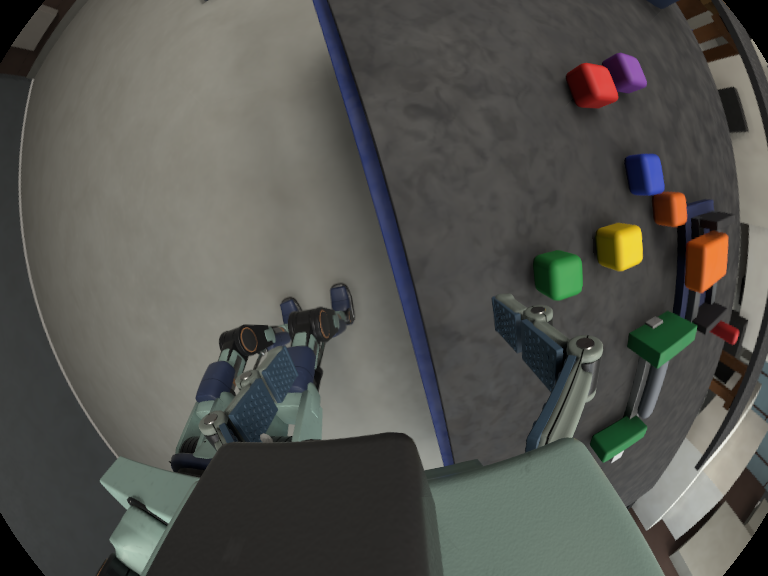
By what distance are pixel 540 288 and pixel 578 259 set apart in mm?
55

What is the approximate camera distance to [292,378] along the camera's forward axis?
6.57 inches

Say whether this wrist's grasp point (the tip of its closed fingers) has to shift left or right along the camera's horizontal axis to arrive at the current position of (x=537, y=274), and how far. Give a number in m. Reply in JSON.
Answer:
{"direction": "right", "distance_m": 0.165}

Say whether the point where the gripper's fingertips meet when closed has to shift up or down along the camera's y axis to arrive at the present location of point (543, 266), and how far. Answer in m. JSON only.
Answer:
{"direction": "up", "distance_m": 0.056}

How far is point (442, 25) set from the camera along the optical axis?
0.20 meters

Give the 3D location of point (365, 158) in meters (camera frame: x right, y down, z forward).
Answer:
(-0.022, -0.154, 0.294)

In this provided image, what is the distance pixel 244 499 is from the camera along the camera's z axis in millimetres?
21

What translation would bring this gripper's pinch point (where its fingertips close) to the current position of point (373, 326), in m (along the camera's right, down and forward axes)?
(-0.052, 0.143, 1.050)

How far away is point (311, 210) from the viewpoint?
1080 millimetres

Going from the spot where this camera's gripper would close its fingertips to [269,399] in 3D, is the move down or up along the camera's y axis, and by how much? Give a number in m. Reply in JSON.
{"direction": "down", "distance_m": 0.030}

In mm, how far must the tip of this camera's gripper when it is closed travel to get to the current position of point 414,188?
162

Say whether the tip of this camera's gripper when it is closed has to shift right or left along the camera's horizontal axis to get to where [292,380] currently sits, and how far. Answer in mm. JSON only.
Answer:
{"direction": "left", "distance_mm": 65}

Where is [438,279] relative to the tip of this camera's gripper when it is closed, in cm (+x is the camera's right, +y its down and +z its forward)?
(5.5, -4.2, 11.2)

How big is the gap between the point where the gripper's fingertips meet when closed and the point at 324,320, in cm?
57.2

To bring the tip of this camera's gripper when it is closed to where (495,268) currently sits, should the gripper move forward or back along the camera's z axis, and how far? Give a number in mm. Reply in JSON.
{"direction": "forward", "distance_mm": 108}

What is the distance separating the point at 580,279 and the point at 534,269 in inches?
2.15

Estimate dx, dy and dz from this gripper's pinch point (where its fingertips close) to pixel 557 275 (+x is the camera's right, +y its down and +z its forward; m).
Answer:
(0.169, -0.046, 0.059)

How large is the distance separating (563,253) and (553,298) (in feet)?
0.17

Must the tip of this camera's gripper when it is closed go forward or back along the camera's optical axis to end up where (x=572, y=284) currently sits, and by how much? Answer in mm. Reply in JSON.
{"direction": "forward", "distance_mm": 60}

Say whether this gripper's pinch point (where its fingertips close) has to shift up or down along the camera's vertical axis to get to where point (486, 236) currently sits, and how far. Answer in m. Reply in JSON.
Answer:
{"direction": "up", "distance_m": 0.088}
